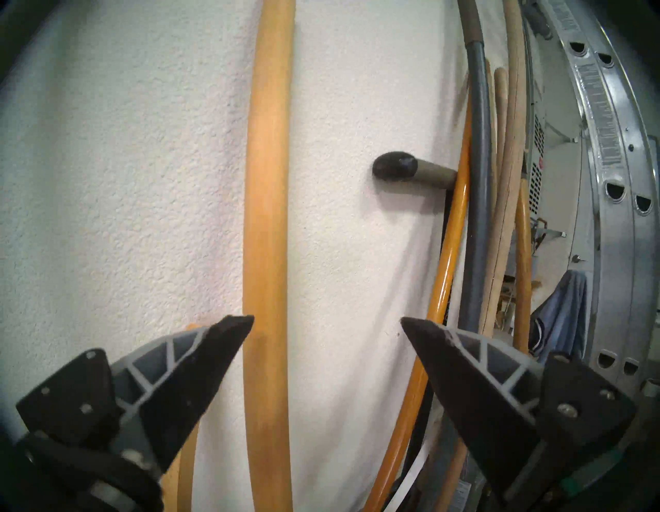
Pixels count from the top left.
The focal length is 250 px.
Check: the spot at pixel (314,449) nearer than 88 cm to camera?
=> yes
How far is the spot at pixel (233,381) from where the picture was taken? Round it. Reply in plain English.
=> Its depth is about 25 cm.
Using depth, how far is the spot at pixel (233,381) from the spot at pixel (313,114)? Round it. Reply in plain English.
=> 30 cm
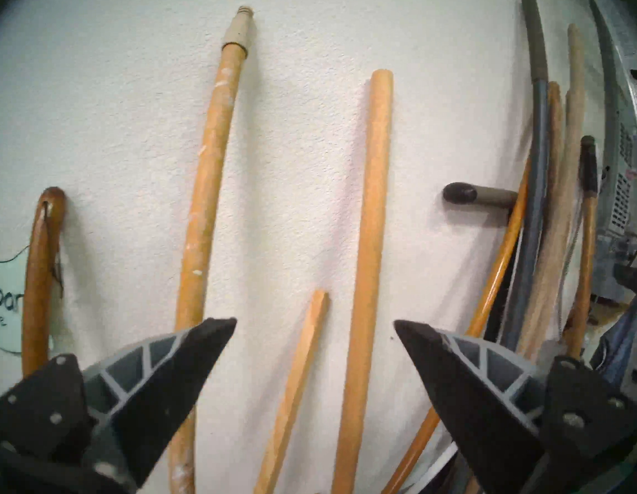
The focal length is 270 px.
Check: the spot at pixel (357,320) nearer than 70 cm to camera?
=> yes
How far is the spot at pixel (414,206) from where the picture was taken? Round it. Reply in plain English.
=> Its depth is about 44 cm.
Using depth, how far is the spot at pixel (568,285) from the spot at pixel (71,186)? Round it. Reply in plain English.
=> 115 cm
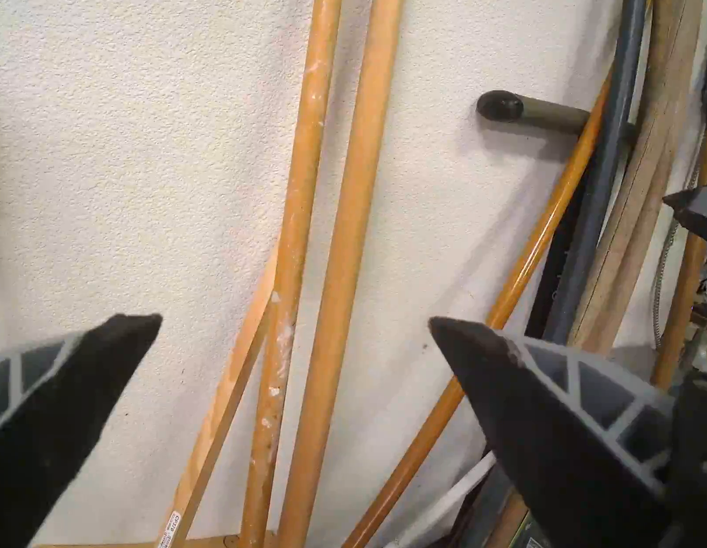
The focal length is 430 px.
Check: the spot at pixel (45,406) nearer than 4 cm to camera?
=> no
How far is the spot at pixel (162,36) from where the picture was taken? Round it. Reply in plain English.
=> Its depth is about 33 cm.
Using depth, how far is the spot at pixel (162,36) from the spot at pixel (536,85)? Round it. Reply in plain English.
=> 46 cm
